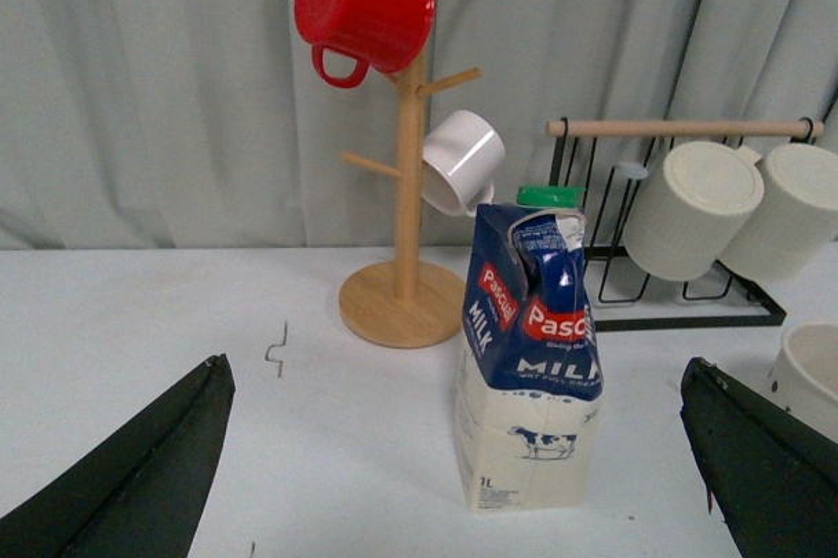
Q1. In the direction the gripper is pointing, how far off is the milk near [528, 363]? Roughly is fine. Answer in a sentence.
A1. The approach-axis offset between the TCP and the milk near [528, 363] is 13 cm.

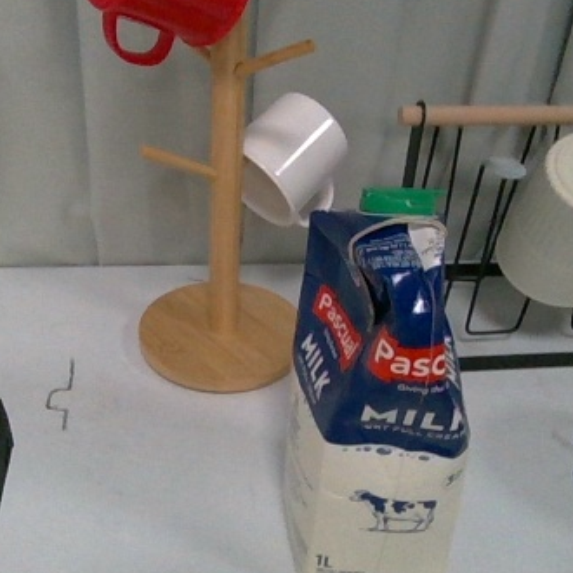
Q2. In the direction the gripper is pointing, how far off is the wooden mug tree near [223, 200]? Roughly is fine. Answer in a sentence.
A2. The approach-axis offset between the TCP and the wooden mug tree near [223, 200] is 33 cm.

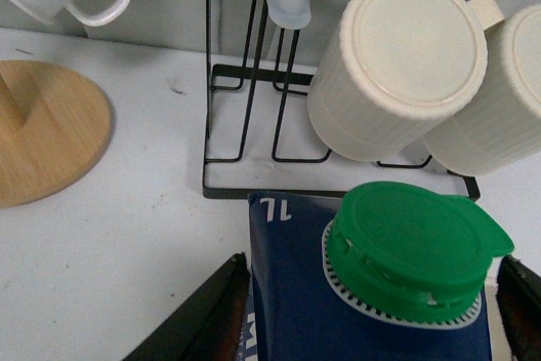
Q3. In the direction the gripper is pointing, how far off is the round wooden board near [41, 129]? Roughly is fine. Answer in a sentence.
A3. The approach-axis offset between the TCP and the round wooden board near [41, 129] is 18 cm.

